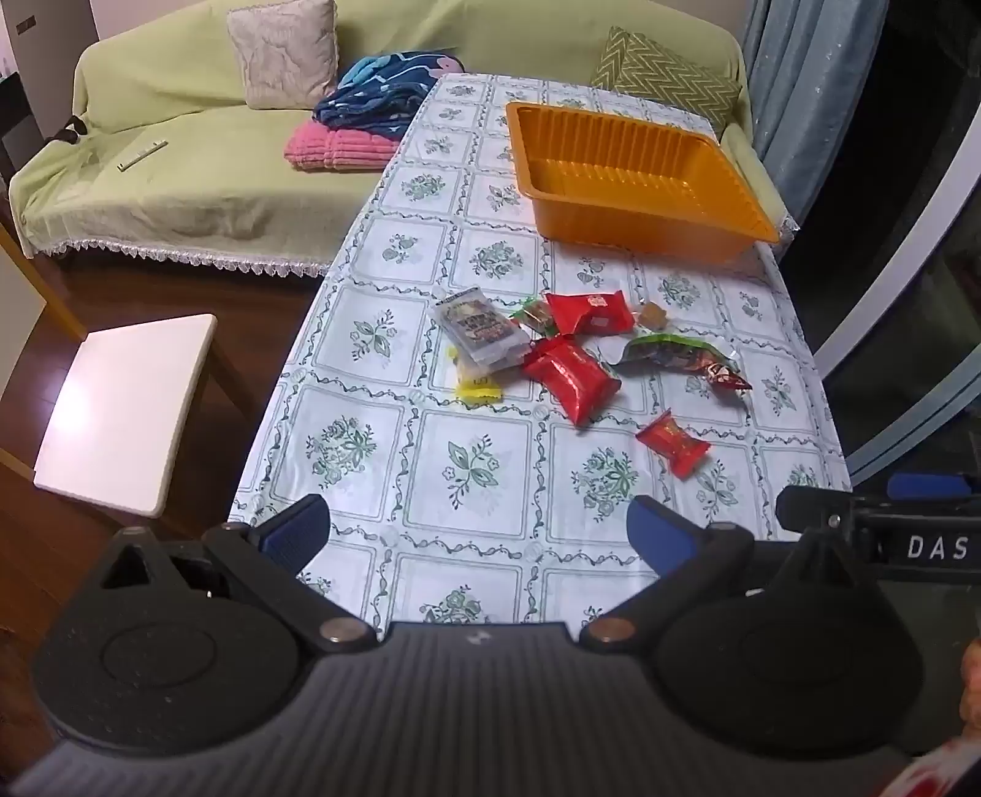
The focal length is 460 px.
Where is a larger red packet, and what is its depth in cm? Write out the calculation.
Location: (571, 376)
Endpoints: (532, 344), (601, 407)
Size in pixels = sqrt((601 - 532)^2 + (407 - 344)^2) = 93 px
Physical size: about 6.7 cm
Depth = focal length * physical size / size in pixels = 460 * 6.7 / 93 = 33.1 cm
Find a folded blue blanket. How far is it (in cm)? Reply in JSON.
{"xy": [374, 92], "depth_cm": 92.6}
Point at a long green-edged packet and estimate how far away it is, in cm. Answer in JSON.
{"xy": [681, 355], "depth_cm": 33.2}
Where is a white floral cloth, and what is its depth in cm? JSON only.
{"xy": [465, 465], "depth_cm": 29.3}
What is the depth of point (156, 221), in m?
1.151
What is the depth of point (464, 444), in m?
0.303
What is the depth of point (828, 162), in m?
0.848
